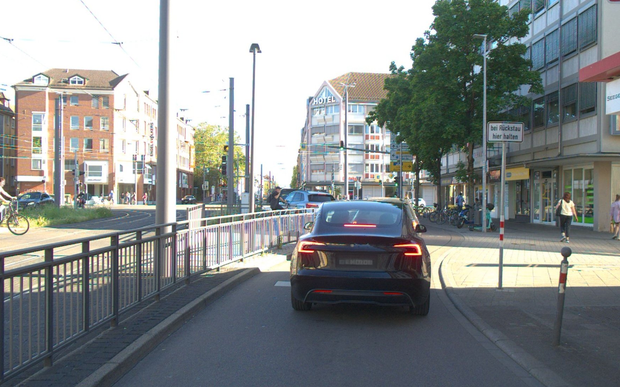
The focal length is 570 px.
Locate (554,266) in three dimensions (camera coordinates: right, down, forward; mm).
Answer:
(5380, 1537, 12399)

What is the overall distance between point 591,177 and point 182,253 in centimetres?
2648

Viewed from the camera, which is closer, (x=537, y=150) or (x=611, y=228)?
(x=611, y=228)

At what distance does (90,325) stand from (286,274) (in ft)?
19.3

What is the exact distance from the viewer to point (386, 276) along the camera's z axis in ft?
22.1

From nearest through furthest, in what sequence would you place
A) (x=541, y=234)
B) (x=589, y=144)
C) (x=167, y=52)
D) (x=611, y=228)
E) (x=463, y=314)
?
(x=463, y=314) → (x=167, y=52) → (x=611, y=228) → (x=541, y=234) → (x=589, y=144)

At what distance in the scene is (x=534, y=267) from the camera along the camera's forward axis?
12.2 meters

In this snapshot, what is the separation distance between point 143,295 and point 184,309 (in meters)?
0.52

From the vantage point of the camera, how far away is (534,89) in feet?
89.1

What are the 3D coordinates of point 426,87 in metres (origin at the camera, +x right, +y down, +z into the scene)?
(6.43, -5.61, 31.42)

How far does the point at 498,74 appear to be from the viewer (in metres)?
28.9

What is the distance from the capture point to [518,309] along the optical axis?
7.58m

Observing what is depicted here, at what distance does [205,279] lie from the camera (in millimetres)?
9377

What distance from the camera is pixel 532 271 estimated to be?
11546 mm

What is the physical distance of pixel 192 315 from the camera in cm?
701

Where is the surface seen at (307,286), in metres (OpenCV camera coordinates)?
(-0.03, 1.06, 6.87)

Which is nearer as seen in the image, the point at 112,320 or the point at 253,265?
the point at 112,320

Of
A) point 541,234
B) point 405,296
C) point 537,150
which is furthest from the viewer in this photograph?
point 537,150

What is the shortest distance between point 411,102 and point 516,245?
1424 cm

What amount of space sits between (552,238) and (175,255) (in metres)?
17.0

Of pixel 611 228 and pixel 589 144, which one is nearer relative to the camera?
pixel 611 228

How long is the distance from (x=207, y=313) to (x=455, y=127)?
73.0ft

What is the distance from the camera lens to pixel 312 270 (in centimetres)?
696
